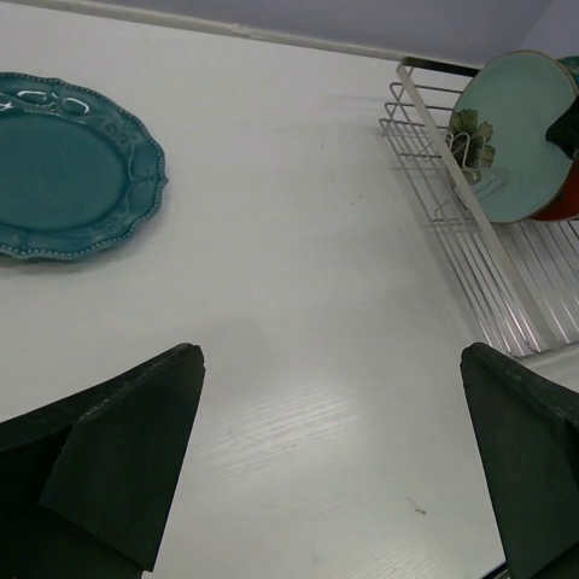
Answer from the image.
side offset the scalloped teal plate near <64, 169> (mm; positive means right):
-251
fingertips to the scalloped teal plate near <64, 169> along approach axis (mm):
274
